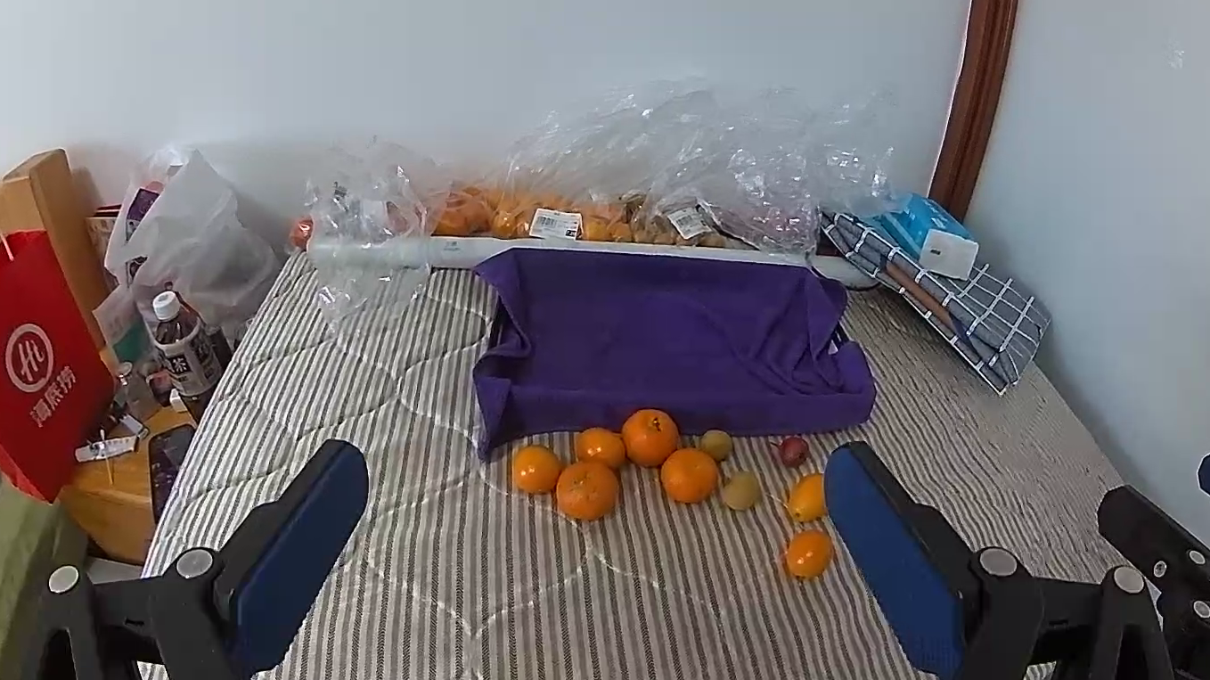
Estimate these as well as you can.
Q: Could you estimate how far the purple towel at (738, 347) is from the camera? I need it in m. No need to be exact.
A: 0.50
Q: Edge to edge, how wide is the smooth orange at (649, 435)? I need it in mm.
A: 41
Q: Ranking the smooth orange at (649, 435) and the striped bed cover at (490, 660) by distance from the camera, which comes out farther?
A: smooth orange
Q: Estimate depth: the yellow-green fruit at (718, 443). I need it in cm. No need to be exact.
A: 40
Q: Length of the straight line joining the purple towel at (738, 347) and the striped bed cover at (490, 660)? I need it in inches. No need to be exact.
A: 14
